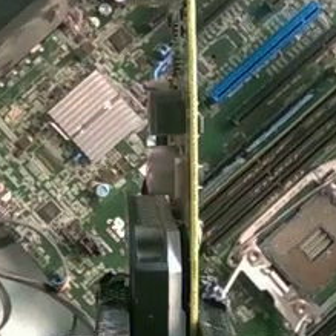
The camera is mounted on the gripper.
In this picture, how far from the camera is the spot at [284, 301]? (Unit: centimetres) 40 centimetres
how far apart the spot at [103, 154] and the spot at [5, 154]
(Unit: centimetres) 6 centimetres
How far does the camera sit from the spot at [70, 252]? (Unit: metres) 0.39 metres
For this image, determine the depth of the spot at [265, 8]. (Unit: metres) 0.38 metres
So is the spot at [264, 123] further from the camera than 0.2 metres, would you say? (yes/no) yes
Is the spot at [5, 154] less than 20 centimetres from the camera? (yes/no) no
